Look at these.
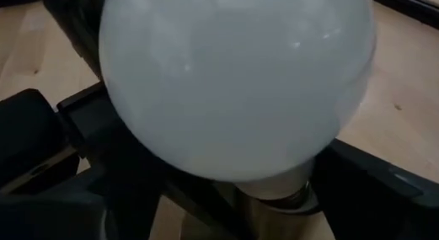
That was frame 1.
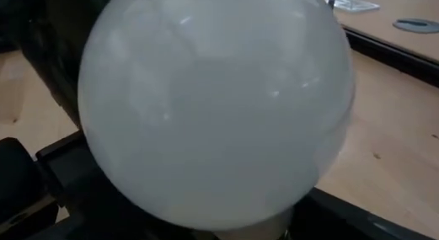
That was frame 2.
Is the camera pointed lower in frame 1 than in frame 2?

yes

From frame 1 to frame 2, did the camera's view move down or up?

up

